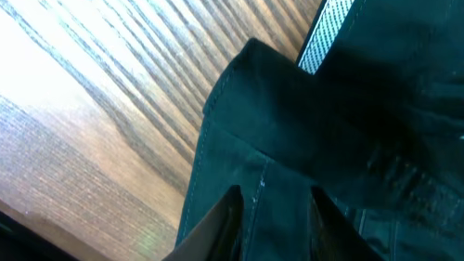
the black shorts seen at (426, 112) fingertip range ... 0.09 m.
